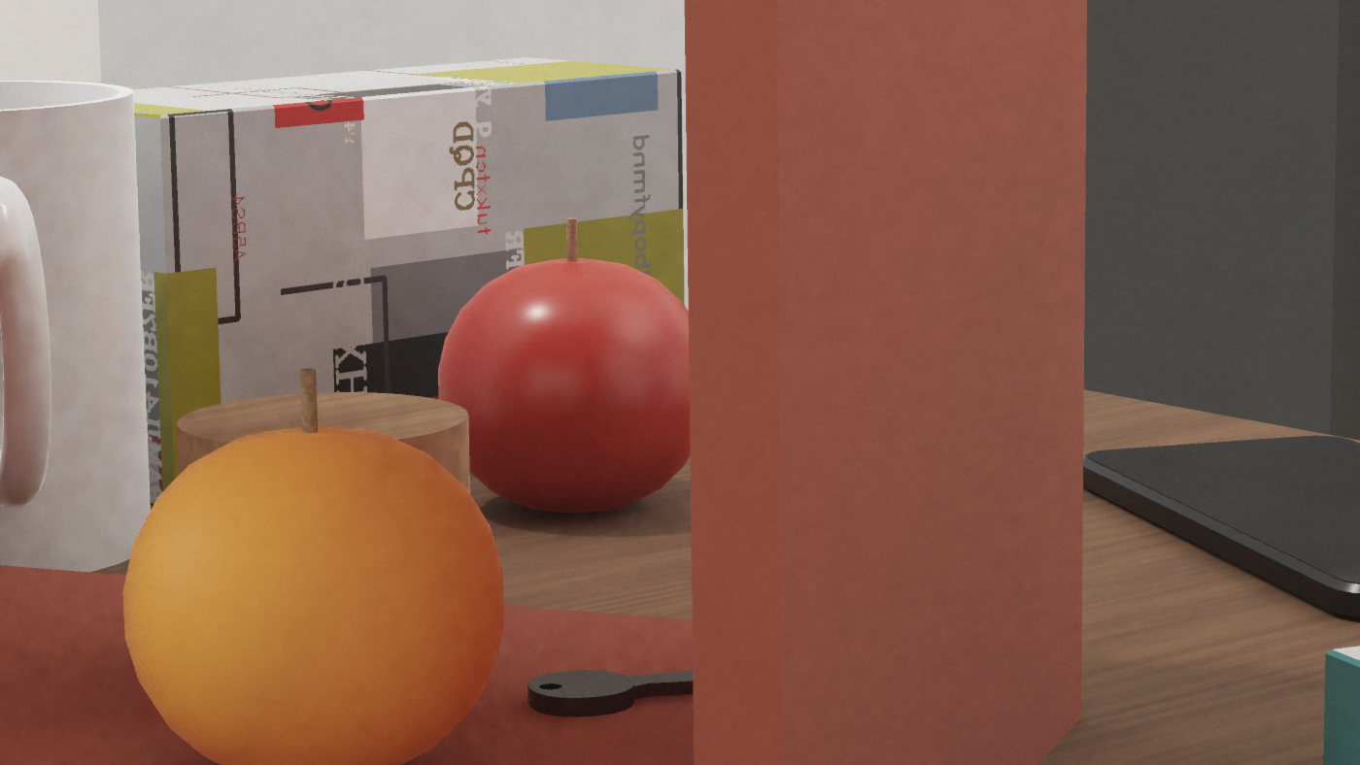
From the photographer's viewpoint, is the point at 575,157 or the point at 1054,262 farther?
the point at 575,157

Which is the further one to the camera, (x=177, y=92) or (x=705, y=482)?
(x=177, y=92)

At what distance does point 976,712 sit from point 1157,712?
0.274ft

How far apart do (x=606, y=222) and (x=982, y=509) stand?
1.168ft

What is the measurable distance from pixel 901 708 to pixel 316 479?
0.321 feet

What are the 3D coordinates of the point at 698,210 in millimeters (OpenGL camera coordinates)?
(3, 23, -452)

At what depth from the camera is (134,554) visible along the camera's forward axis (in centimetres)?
53.6

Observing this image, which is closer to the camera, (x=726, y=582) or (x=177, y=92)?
(x=726, y=582)

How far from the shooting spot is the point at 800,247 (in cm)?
45.7

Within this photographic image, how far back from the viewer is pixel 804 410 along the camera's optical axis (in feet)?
1.516

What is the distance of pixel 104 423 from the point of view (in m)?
0.751

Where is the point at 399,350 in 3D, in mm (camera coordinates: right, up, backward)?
(-71, 8, -853)

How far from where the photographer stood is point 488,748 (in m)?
0.563

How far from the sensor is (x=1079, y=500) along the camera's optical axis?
0.615m

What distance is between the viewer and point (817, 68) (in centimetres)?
46.0

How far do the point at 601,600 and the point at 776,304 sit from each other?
277 millimetres

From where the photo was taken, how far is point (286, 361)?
0.829 m
